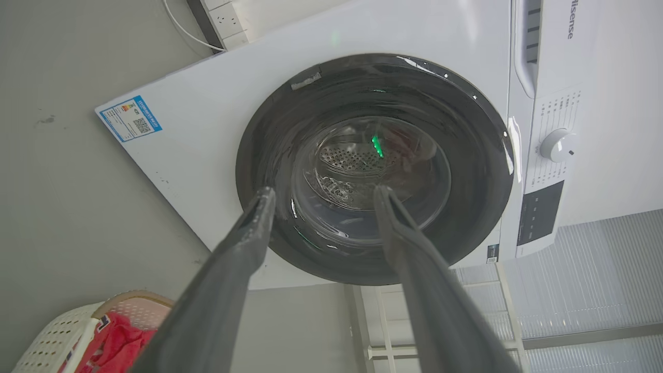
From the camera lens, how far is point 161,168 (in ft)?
1.777

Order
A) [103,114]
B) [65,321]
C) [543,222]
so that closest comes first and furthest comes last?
1. [65,321]
2. [103,114]
3. [543,222]

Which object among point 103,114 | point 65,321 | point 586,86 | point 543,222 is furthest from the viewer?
point 543,222

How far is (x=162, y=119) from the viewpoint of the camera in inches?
18.55

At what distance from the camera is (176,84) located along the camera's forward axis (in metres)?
0.428

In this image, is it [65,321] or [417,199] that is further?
[417,199]

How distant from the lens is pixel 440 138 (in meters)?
0.424

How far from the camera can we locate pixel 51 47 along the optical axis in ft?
1.493

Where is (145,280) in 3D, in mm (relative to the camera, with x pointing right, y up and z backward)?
(-396, -217, -533)

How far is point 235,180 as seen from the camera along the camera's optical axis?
483 mm

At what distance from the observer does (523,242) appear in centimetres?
63.8

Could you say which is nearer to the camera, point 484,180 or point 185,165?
point 484,180

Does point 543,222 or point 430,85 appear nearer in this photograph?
point 430,85

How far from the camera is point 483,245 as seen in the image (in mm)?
613

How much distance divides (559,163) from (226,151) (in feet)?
2.144

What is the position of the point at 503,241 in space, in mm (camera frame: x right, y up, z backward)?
(436, -158, -628)

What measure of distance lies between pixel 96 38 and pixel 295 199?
0.588m

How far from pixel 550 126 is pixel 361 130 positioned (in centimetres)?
33.2

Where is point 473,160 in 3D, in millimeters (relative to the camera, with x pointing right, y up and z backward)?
(241, 31, -423)

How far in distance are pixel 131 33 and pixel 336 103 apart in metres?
0.645

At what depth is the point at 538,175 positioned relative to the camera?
0.495 meters

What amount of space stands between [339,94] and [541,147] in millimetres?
390

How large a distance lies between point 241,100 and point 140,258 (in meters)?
0.413
